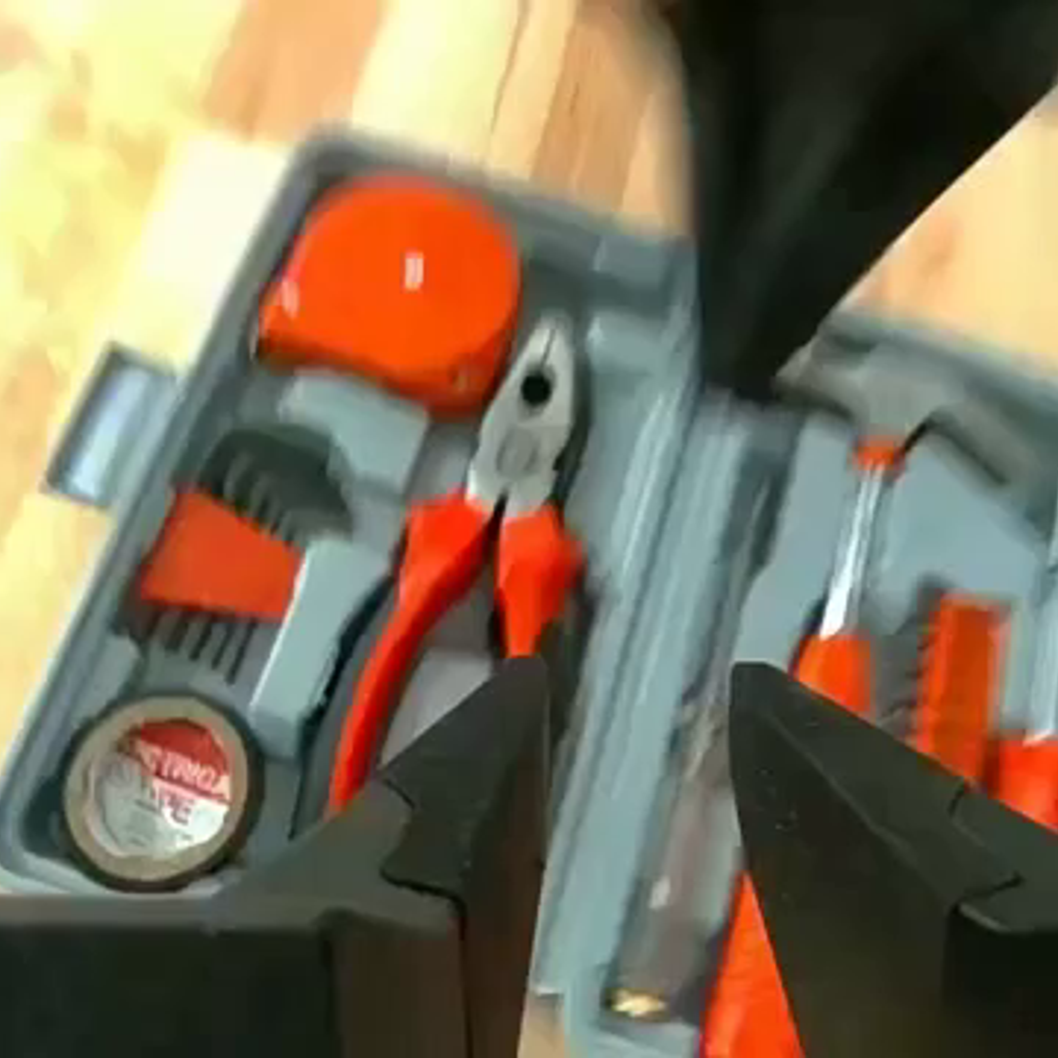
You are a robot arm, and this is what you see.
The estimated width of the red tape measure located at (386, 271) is 59 millimeters.
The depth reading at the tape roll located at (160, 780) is 211 millimeters.
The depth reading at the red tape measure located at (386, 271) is 242 millimeters.
